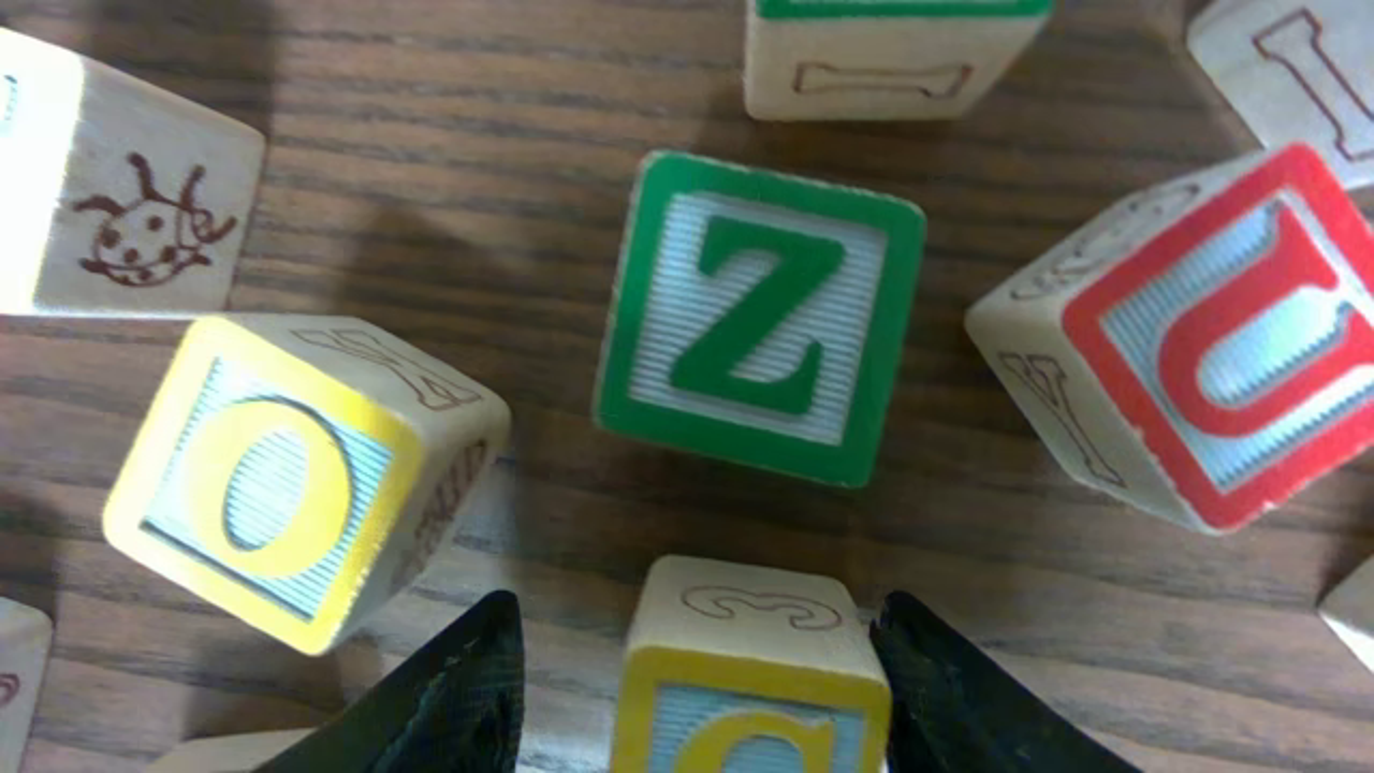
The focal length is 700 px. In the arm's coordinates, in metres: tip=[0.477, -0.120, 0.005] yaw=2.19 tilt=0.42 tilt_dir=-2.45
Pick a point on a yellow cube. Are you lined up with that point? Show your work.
Yellow cube: at (756, 694)
Spot straight below the gripper: (685, 634)
Error right in the image ≈ 0.008 m
Error up in the image ≈ 0.003 m
Image right, in the arm's axes = (cos(yaw), sin(yaw)) = (cos(2.19), sin(2.19)) = (-0.580, 0.814)
Image up, in the arm's axes = (-sin(yaw), cos(yaw)) = (-0.814, -0.580)
Move = error right × image right + error up × image up = 0.008 × (-0.580, 0.814) + 0.003 × (-0.814, -0.580) = (-0.007, 0.005) m
New position = tip + move = (0.477, -0.120) + (-0.007, 0.005) = (0.470, -0.115) m
Length of the move = √((-0.007)² + 0.005²) = 0.009 m
Lined up (within 0.02 m)? 0.009 < 0.02, so yes
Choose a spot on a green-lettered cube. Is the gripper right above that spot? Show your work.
Green-lettered cube: at (769, 258)
Spot straight below the gripper: (685, 634)
Error right in the image ≈ 0.008 m
Error up in the image ≈ 0.048 m
Image right, in the arm's axes = (cos(yaw), sin(yaw)) = (cos(2.19), sin(2.19)) = (-0.580, 0.814)
Image up, in the arm's axes = (-sin(yaw), cos(yaw)) = (-0.814, -0.580)
Move = error right × image right + error up × image up = 0.008 × (-0.580, 0.814) + 0.048 × (-0.814, -0.580) = (-0.044, -0.021) m
New position = tip + move = (0.477, -0.120) + (-0.044, -0.021) = (0.433, -0.141) m
Length of the move = √((-0.044)² + (-0.021)²) = 0.049 m
Lined up (within 0.02 m)? 0.049 ≥ 0.02, so no
